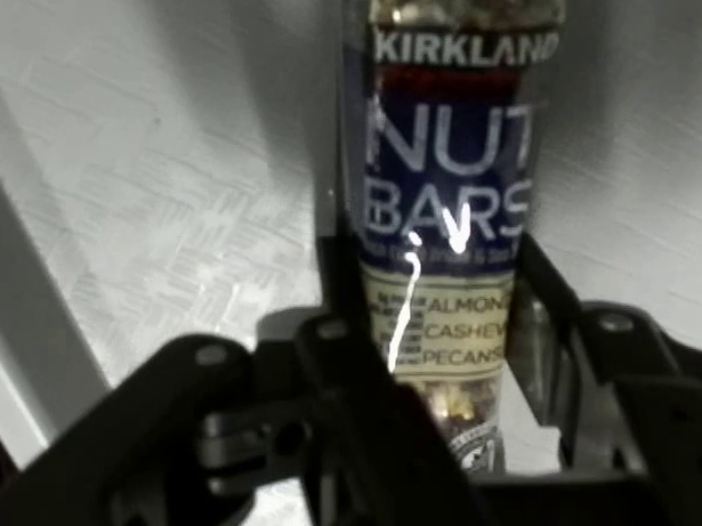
> Guess how far the nut bar located at x=449, y=151 is from the lens.
136 millimetres
> Given the point at x=16, y=411 and the point at x=554, y=31, return the one farther from the camera.
the point at x=16, y=411
> Distance of the point at x=526, y=86 from the lens?
134 millimetres
> How far is the point at x=444, y=363 from where the picture was taken?
154 millimetres
